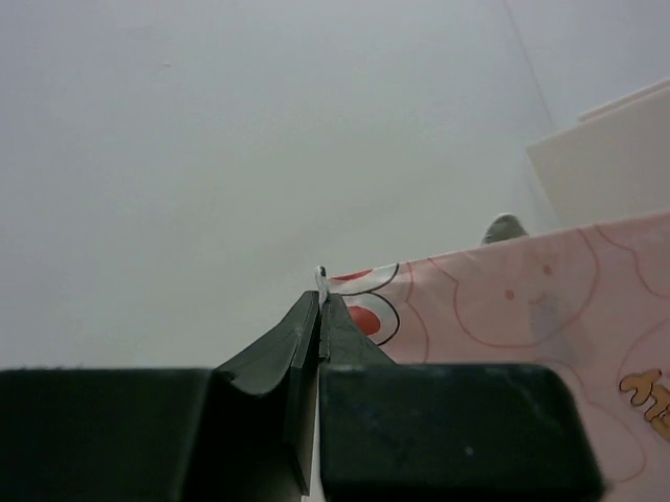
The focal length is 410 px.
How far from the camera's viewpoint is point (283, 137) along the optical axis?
591 mm

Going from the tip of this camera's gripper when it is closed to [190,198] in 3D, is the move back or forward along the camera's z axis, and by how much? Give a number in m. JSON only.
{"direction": "forward", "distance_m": 0.392}

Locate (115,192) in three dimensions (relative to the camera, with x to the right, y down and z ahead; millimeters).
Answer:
(-279, -80, 510)

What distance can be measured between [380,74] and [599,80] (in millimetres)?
459

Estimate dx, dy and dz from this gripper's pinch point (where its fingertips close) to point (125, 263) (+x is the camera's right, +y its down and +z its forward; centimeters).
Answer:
(-26.2, -0.8, 36.3)

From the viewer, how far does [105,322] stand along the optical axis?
50.2cm

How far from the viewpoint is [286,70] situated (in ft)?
1.958

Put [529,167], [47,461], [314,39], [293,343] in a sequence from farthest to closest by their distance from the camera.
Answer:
[529,167] > [314,39] > [293,343] > [47,461]

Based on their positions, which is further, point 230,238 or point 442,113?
point 442,113

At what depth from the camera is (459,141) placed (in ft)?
2.324

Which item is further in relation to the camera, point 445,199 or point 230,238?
point 445,199

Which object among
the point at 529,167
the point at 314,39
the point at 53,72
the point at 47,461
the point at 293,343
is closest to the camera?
the point at 47,461

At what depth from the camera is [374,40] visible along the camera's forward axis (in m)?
0.654

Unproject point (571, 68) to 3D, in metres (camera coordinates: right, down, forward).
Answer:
(0.451, -0.364, 0.782)

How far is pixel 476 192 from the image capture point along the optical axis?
2.362ft

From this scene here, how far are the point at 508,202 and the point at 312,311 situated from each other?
0.713 metres

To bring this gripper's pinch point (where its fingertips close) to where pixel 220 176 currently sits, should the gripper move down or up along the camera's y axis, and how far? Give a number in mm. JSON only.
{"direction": "up", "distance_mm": 126}

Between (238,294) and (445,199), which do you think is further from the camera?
(445,199)

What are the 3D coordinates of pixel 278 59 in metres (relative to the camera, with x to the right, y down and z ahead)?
(-0.086, -0.289, 0.593)

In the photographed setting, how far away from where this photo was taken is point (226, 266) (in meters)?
0.557

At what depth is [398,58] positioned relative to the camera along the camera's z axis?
2.193ft

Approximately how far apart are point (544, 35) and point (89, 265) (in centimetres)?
87.3

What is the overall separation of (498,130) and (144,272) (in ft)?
2.091

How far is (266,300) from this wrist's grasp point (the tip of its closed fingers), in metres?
0.440

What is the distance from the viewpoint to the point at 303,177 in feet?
1.971

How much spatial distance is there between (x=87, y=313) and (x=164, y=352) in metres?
0.104

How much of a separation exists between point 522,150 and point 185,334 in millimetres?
667
